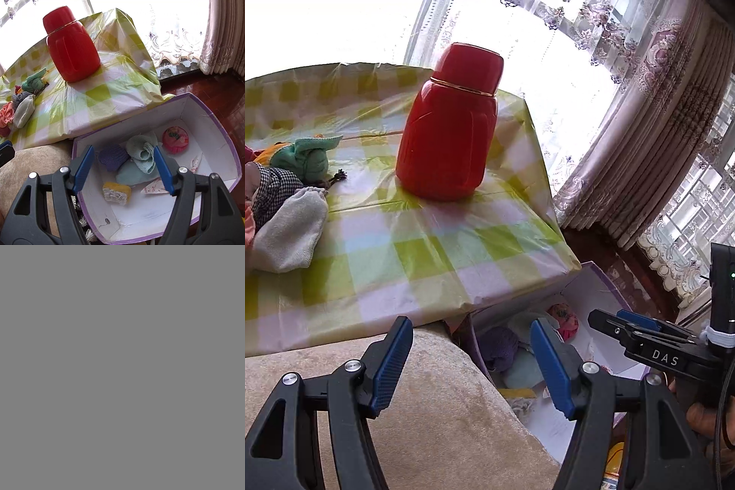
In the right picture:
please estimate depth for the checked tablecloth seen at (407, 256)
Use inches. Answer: 9.8 in
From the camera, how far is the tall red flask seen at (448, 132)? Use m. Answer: 0.264 m
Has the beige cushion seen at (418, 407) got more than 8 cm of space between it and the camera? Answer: yes
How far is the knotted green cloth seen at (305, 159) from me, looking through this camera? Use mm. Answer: 235 mm
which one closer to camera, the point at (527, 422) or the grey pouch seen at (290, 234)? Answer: the grey pouch seen at (290, 234)
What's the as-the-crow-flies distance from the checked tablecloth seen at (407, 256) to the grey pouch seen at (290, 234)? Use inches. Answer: 5.2 in
